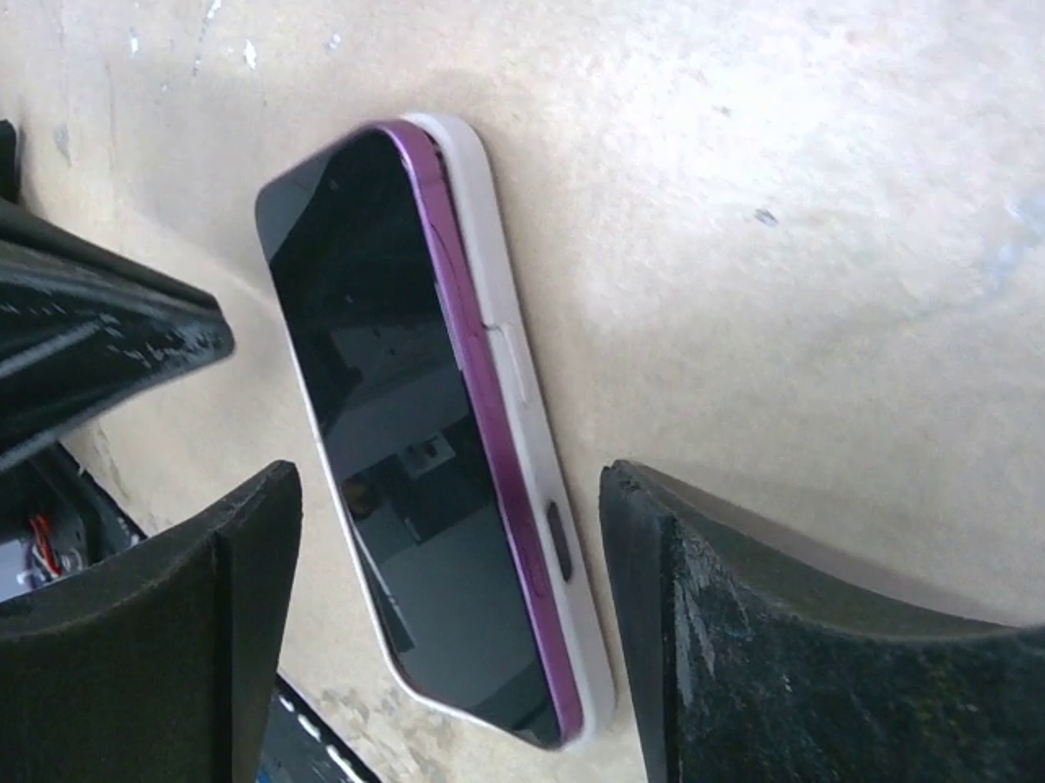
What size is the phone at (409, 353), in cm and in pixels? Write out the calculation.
Physical size ≈ 14.6 cm
Opposite edges: (354, 131), (503, 729)
Size in the image = √((503 − 354)² + (729 − 131)²) = 616 px
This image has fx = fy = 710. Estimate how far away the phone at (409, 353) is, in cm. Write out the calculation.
Distance = focal length × physical size ÷ size in the image = 710 × 14.6 ÷ 616 = 16.8 cm
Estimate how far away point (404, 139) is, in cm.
14.2
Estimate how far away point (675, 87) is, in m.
0.12
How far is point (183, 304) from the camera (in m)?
0.19
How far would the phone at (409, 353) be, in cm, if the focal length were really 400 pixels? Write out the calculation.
Distance = focal length × physical size ÷ size in the image = 400 × 14.6 ÷ 616 = 9.5 cm
